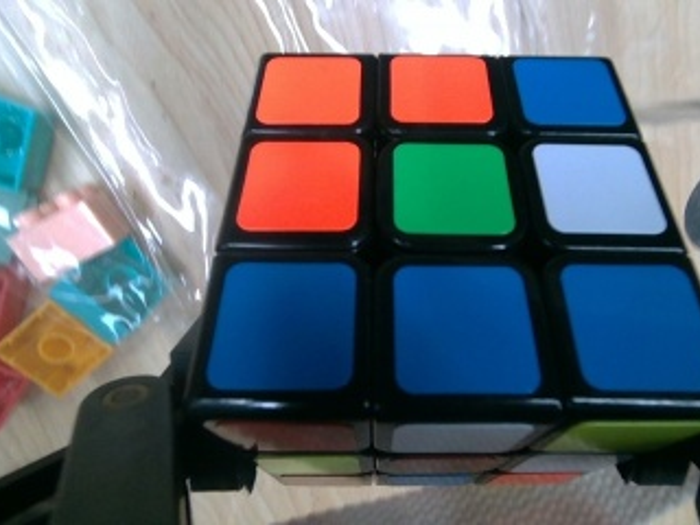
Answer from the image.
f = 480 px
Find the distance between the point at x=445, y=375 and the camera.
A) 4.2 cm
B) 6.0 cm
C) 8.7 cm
B) 6.0 cm

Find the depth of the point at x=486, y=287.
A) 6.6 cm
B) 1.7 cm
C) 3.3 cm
A) 6.6 cm

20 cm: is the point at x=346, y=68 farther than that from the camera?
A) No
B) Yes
A) No

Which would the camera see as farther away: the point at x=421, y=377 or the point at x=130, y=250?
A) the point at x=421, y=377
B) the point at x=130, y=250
B) the point at x=130, y=250

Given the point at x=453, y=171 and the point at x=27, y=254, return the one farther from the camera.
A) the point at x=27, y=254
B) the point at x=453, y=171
A) the point at x=27, y=254

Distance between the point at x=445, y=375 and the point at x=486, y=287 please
1.4 cm

